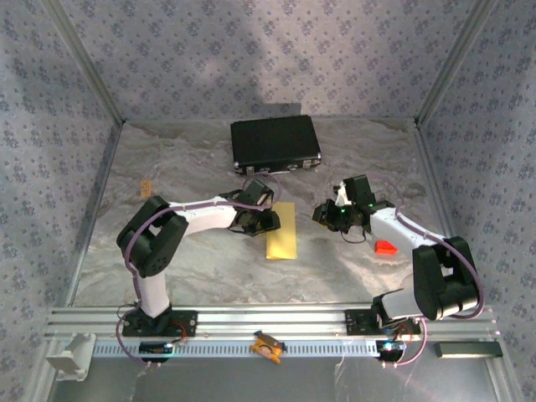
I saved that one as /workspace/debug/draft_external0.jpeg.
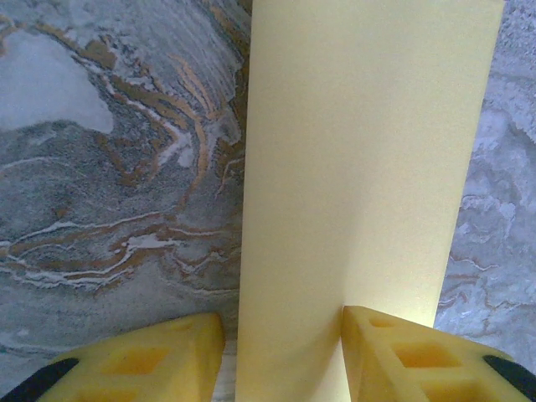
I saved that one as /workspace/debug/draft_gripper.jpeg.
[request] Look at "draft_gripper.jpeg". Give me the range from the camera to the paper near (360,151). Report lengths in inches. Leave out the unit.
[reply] 3.4
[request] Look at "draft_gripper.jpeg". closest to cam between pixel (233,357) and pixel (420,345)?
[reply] pixel (420,345)
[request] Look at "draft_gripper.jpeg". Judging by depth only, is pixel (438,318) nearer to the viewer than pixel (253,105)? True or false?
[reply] false
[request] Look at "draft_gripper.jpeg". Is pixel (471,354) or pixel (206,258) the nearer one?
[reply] pixel (471,354)
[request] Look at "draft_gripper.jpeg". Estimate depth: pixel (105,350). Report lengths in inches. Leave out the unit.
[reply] 2.6
